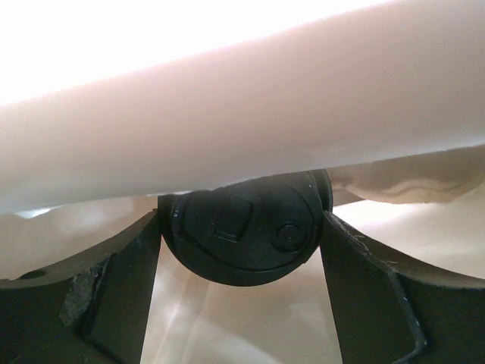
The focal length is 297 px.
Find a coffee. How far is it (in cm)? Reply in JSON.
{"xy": [243, 246], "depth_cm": 14.8}
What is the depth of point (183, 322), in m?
0.318
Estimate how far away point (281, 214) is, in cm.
14.4
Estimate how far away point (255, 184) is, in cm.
13.9
